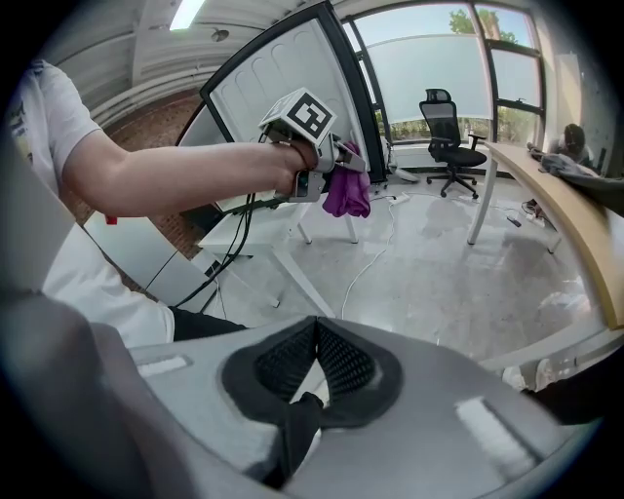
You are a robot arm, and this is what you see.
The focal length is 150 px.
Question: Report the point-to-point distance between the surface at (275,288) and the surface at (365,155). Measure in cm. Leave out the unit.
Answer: 106.3

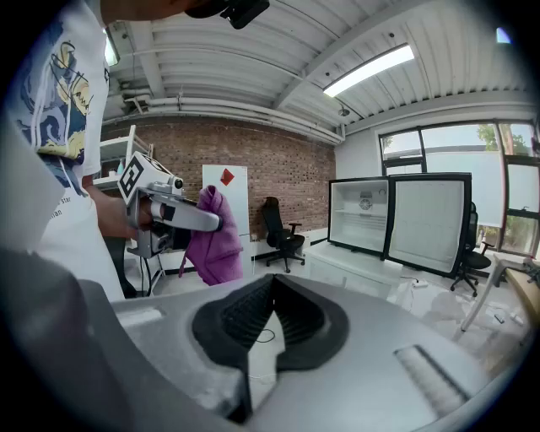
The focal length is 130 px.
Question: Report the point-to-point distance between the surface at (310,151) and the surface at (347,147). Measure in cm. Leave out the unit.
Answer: 98.8

